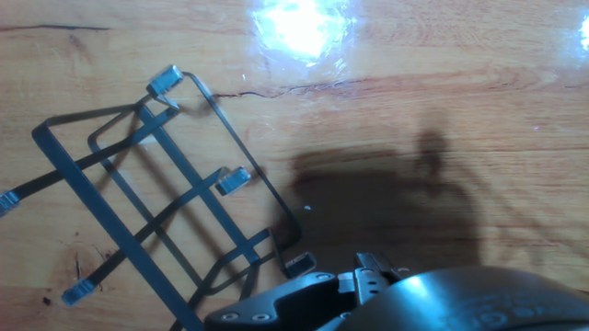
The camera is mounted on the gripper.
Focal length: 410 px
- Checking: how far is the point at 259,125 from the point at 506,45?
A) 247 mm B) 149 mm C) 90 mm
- A
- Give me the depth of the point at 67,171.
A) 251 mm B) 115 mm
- A
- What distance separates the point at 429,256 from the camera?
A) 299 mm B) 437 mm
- B
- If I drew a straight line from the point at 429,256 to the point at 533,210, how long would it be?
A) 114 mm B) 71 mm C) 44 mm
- A
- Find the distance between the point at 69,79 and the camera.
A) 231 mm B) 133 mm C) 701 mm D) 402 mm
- D
